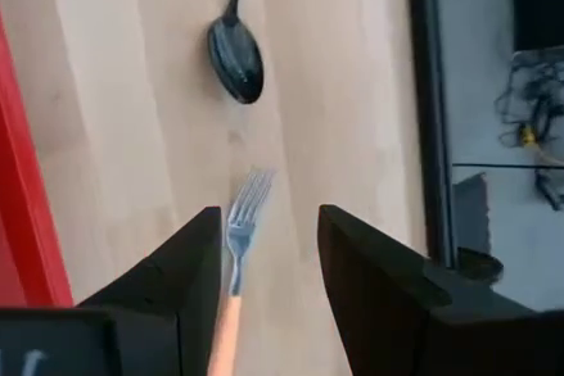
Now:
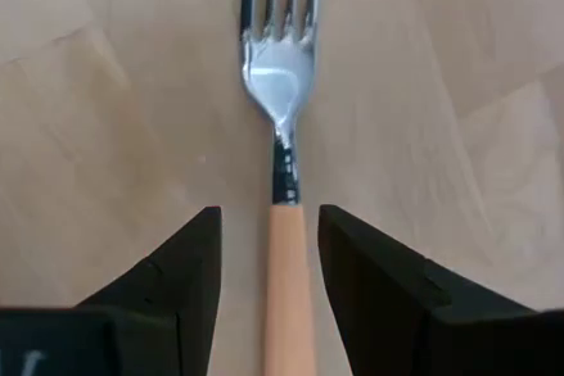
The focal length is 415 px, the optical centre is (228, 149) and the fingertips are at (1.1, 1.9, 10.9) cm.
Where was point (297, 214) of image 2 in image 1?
[237, 301]
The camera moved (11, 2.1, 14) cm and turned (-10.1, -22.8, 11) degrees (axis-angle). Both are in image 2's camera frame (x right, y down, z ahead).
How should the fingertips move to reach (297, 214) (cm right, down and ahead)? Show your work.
In image 1: (237, 301)
Lens distortion: small
Without the rotation = (237, 301) rotated by (10.1, 22.8, -11) degrees = (432, 212)
Parallax in x = 432 − 297 = 135 px
Pixels from centre = 432 − 228 = 204 px
Depth = (focal length × move right − pixels from centre × move ahead) / parallax = (415 × 11 − 204 × 14) / 135 = (4565 − 2856) / 135 = 1709 / 135 = 12.7 cm
Right of the camera = (x − centre x) × depth / focal length = (297 − 228) × 12.7 / 415 = 2.1 cm
Down from the camera = (y − centre y) × depth / focal length = (214 − 149) × 12.7 / 415 = 2.0 cm
From the fingertips = (right, down, depth) − fingertips = (2.1, 2.0, 12.7) − (1.1, 1.9, 10.9) = (1.0, 0.1, 1.8) cm
Between the fingers? no
